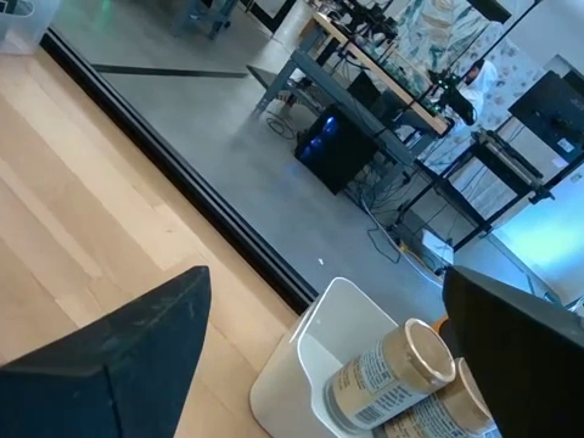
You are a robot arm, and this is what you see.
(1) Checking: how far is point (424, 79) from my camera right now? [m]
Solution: 2.4 meters
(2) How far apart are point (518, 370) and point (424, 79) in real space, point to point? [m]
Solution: 2.5 meters
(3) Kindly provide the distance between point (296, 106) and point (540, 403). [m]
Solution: 3.7 meters
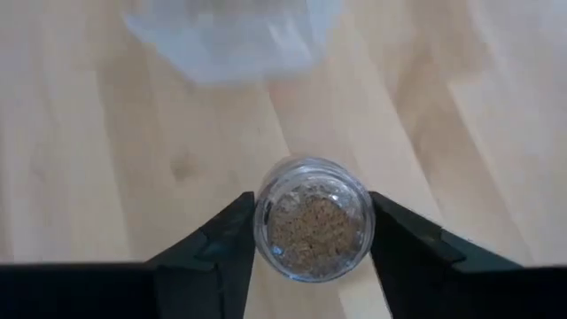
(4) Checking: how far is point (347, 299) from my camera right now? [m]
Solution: 0.2 meters
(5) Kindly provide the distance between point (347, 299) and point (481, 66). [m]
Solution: 0.2 meters
